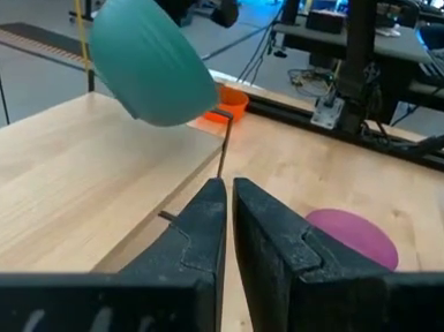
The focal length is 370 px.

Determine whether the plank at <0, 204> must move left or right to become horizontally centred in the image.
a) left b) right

b

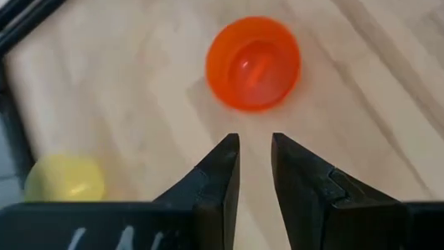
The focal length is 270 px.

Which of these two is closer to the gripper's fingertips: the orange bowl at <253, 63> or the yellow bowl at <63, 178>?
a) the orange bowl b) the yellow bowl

a

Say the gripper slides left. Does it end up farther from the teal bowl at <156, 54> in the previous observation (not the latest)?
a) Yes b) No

b

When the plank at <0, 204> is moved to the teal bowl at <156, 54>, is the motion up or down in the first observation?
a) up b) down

a

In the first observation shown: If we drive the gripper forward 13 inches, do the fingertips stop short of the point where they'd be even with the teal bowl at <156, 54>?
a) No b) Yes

a

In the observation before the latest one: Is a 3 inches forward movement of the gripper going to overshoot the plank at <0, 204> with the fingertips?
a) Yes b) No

b

